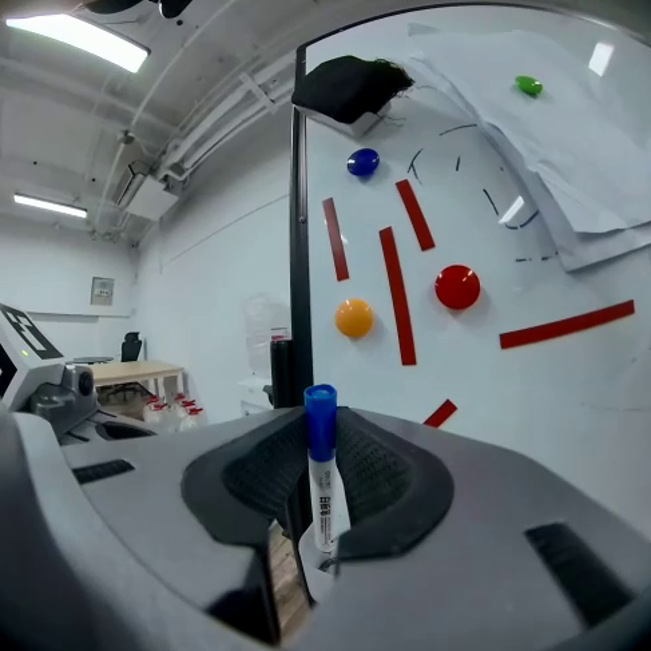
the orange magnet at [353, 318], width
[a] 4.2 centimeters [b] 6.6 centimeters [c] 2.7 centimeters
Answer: [c]
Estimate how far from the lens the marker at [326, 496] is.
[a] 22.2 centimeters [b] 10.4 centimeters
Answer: [b]
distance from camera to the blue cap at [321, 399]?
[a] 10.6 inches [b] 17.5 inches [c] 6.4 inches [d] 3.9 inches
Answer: [d]
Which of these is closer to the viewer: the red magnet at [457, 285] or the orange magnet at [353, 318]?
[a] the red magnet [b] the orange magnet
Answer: [a]
